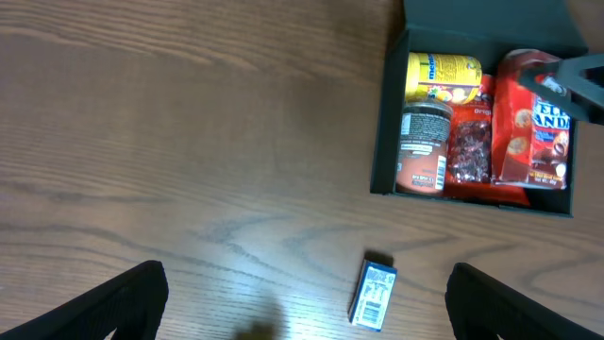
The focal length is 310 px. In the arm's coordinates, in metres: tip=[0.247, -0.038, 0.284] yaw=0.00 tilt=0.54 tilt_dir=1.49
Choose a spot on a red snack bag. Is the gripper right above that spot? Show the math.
Red snack bag: pixel (531, 124)
Spot straight below the gripper: (291, 214)
Error right in the image ~ 0.247 m
Error up in the image ~ 0.101 m
Image right, in the arm's axes = (cos(yaw), sin(yaw)) = (cos(0.00), sin(0.00)) = (1.000, 0.000)
Image up, in the arm's axes = (-sin(yaw), cos(yaw)) = (0.000, 1.000)
Move = error right * image right + error up * image up = 0.247 * (1.000, 0.000) + 0.101 * (0.000, 1.000) = (0.247, 0.101) m
Goal = tip + move = (0.247, -0.038) + (0.247, 0.101) = (0.494, 0.063) m
Length of the move = sqrt(0.247**2 + 0.101**2) = 0.267 m
Lined up (within 0.02 m)? 0.267 >= 0.02, so no
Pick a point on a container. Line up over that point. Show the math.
Container: pixel (444, 75)
Spot straight below the gripper: (291, 214)
Error right in the image ~ 0.167 m
Error up in the image ~ 0.161 m
Image right, in the arm's axes = (cos(yaw), sin(yaw)) = (cos(0.00), sin(0.00)) = (1.000, 0.000)
Image up, in the arm's axes = (-sin(yaw), cos(yaw)) = (0.000, 1.000)
Move = error right * image right + error up * image up = 0.167 * (1.000, 0.000) + 0.161 * (0.000, 1.000) = (0.167, 0.161) m
Goal = tip + move = (0.247, -0.038) + (0.167, 0.161) = (0.414, 0.123) m
Length of the move = sqrt(0.167**2 + 0.161**2) = 0.232 m
Lined up already (within 0.02 m)? 0.232 >= 0.02, so no
